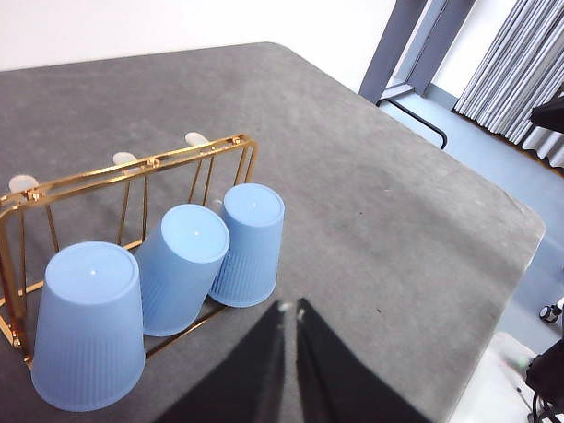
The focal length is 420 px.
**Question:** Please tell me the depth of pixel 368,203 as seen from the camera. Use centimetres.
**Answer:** approx. 70.5 cm

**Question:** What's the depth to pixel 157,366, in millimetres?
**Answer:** approx. 399 mm

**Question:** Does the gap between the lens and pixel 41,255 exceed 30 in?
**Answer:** no

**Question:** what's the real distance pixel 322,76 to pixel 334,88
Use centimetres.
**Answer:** approx. 5.6 cm

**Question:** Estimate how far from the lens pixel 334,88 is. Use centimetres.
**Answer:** approx. 101.5 cm

